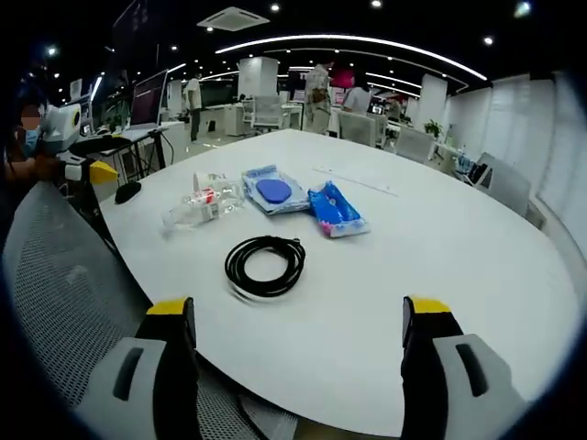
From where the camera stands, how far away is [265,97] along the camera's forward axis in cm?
274.0

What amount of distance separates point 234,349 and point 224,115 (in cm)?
484.8

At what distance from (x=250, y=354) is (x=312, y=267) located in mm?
160

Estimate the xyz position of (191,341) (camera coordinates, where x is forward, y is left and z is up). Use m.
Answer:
(0.067, 0.050, -0.059)

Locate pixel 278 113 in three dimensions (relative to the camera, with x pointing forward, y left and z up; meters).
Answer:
(2.851, 0.308, 1.695)

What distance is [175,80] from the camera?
12.915 feet

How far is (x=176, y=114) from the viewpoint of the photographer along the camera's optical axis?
432.3 centimetres

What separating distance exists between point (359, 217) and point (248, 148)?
25.07 inches

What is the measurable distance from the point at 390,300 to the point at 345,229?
15.3cm

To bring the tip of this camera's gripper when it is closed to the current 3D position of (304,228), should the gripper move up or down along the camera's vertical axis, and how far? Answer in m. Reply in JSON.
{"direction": "up", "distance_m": 0.032}

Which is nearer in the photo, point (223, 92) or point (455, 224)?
point (455, 224)

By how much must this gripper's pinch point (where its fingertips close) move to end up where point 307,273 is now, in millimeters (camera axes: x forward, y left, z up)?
(152, -4, -29)

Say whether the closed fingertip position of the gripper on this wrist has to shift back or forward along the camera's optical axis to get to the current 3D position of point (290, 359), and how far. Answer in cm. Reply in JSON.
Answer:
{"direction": "forward", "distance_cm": 4.3}

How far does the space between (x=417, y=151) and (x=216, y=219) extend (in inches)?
97.20

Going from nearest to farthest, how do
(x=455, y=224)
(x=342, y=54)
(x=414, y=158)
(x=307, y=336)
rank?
(x=307, y=336) < (x=455, y=224) < (x=414, y=158) < (x=342, y=54)

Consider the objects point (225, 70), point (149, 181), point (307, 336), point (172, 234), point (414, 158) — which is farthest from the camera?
point (225, 70)

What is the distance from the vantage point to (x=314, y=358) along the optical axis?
173 millimetres

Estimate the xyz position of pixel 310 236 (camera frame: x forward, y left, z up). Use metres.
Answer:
(0.351, -0.024, -0.037)

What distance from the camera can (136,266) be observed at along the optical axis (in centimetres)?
23.8

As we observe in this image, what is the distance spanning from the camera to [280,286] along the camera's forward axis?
24.7cm

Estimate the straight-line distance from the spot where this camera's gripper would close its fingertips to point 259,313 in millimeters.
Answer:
126

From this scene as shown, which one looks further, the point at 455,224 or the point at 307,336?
the point at 455,224

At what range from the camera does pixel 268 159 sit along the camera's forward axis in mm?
687

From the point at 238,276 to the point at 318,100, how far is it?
7.949 ft

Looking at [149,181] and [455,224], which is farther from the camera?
[149,181]

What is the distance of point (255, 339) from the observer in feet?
0.617

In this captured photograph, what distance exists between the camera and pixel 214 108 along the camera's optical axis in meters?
4.146
